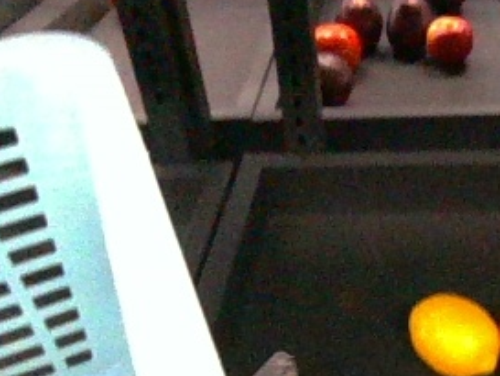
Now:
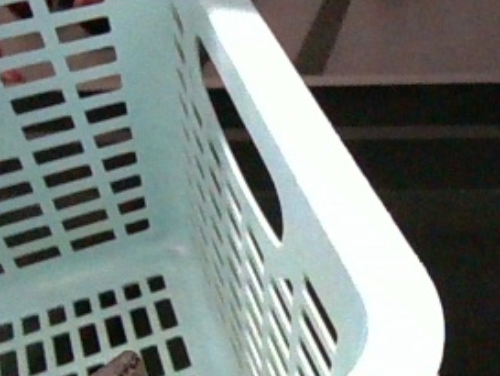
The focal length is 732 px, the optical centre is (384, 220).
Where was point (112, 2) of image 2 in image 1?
[28, 143]
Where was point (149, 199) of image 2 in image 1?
[89, 330]
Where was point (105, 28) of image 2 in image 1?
[22, 169]
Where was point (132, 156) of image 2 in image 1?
[66, 291]
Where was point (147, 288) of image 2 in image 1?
out of view
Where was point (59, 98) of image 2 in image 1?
out of view
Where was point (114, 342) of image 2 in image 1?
out of view
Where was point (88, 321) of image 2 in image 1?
out of view
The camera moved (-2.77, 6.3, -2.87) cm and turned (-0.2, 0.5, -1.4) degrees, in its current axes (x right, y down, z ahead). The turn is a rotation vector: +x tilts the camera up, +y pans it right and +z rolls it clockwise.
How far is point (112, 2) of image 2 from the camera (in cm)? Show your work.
Match in image 1: (28, 143)
Lens distortion: small
Corrected for the turn = (28, 143) rotated by (0.2, -0.5, 1.4) degrees = (22, 131)
Parallax in y = 131 - 2 = 129 px
Pixels from centre = 131 - 220 = -89 px
Depth = (focal length * move down - pixels from centre * move ahead) / parallax = (732 * 6.3 - (-89) * (-2.87)) / 129 = (4611.6 - 255.43) / 129 = 4356.17 / 129 = 33.8 cm
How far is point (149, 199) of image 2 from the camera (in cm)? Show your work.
Match in image 1: (89, 330)
Lens distortion: small
Corrected for the turn = (89, 330) rotated by (0.2, -0.5, 1.4) degrees = (79, 320)
Parallax in y = 320 - 199 = 121 px
Pixels from centre = 320 - 220 = 100 px
Depth = (focal length * move down - pixels from centre * move ahead) / parallax = (732 * 6.3 - 100 * (-2.87)) / 121 = (4611.6 - (-287)) / 121 = 4898.6 / 121 = 40.5 cm
